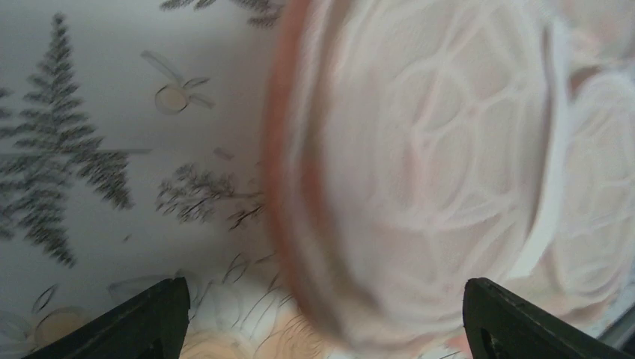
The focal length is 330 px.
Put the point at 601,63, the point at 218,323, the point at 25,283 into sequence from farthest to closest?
the point at 601,63, the point at 218,323, the point at 25,283

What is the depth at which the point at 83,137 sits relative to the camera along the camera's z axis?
0.082m

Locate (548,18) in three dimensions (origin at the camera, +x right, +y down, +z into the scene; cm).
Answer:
(13.8, -9.6, 19.2)

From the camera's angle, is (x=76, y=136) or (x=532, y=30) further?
(x=532, y=30)

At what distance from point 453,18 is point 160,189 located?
145mm

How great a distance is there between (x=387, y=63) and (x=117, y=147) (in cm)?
10.1

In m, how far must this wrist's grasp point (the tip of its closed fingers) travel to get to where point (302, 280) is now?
0.027

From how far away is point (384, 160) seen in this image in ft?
0.446

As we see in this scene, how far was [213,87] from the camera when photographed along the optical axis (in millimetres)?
99

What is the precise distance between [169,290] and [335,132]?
74mm

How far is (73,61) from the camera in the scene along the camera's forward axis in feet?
0.263

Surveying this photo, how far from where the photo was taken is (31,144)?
0.077 meters

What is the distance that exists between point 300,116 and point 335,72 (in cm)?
2.2

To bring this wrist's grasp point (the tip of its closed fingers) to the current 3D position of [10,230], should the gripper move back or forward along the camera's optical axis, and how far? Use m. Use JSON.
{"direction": "back", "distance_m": 0.019}

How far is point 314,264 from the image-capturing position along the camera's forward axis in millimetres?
121

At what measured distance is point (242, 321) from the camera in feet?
0.361

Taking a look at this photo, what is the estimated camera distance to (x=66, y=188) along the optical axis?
8.1 centimetres

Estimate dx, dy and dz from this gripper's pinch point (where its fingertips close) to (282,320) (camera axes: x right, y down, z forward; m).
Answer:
(-0.015, 0.018, 0.023)

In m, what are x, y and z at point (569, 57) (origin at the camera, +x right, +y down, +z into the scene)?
(0.168, -0.081, 0.215)

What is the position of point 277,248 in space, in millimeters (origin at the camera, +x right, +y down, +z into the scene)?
(-15, 25, 115)

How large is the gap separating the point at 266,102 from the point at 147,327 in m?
0.072

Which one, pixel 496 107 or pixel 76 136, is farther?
pixel 496 107

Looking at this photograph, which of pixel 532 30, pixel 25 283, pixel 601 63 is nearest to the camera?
pixel 25 283

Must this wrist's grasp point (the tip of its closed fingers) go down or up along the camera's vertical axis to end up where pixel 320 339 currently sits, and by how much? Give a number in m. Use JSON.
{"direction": "down", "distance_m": 0.030}

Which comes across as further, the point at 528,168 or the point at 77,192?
the point at 528,168

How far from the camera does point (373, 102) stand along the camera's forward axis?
130 millimetres
